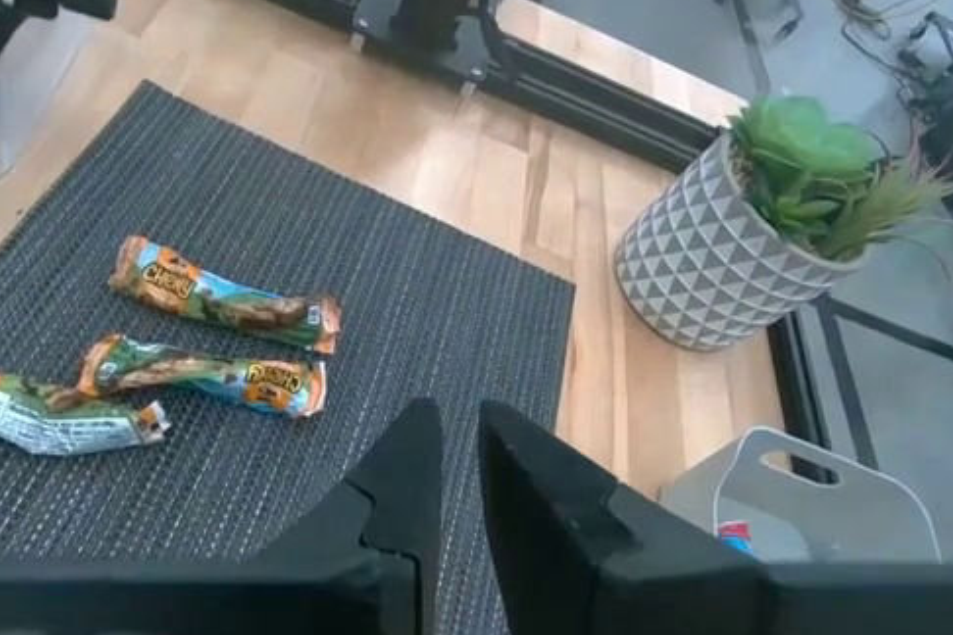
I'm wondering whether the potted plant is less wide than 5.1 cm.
nope
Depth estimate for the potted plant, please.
Roughly 41.6 cm.
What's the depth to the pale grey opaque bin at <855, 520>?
Around 41.2 cm.
